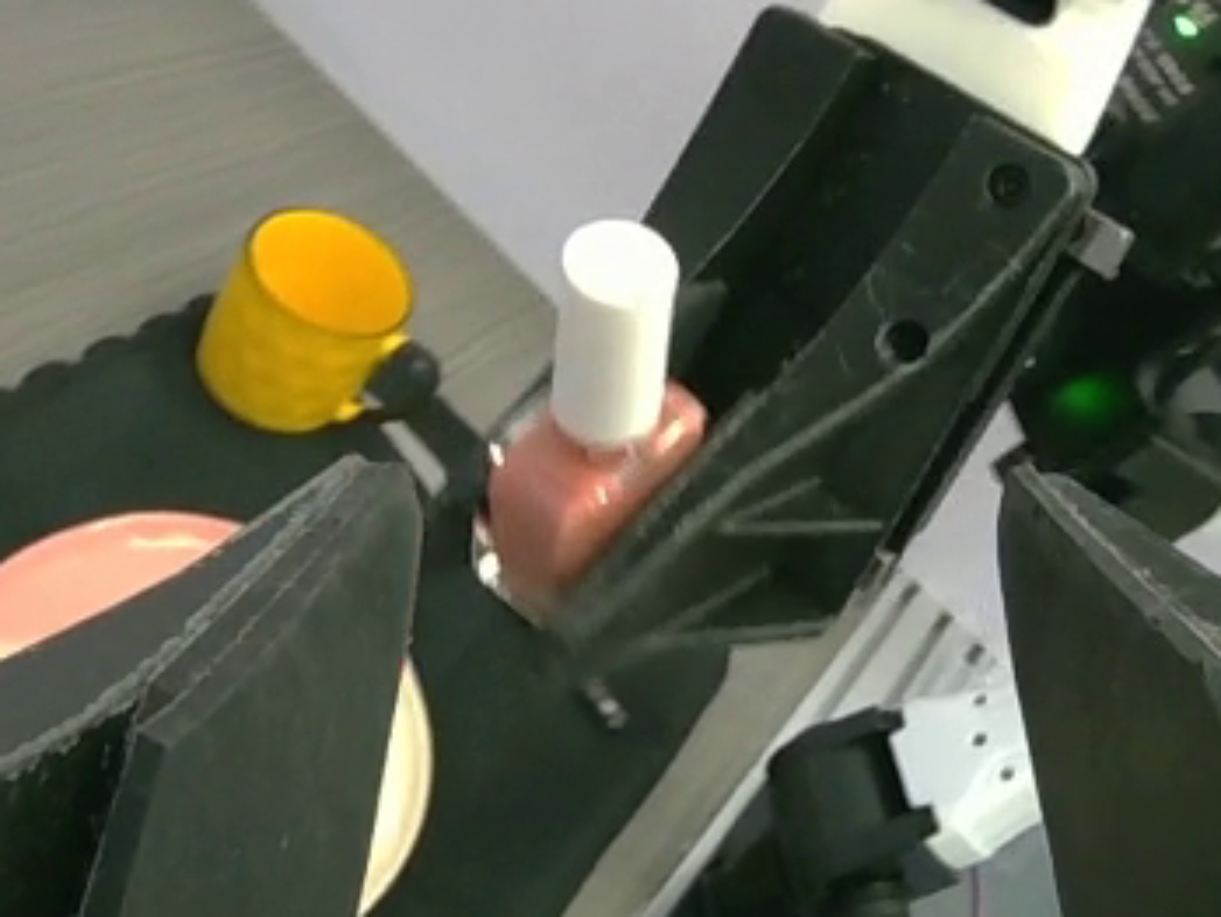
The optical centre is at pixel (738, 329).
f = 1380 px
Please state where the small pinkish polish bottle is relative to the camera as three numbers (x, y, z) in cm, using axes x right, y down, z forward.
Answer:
-1.8, 1.5, 19.8
